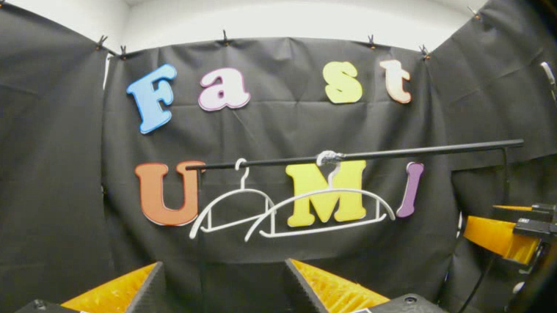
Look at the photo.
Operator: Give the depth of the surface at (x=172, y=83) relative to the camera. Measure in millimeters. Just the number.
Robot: 885
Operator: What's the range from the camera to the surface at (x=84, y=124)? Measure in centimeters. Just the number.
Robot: 67.6
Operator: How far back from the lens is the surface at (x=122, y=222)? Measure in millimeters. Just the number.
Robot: 767
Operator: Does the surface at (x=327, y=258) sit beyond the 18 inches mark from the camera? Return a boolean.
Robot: true
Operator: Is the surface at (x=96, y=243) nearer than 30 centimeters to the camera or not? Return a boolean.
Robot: false
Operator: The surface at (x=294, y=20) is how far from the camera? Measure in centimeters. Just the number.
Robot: 119.0
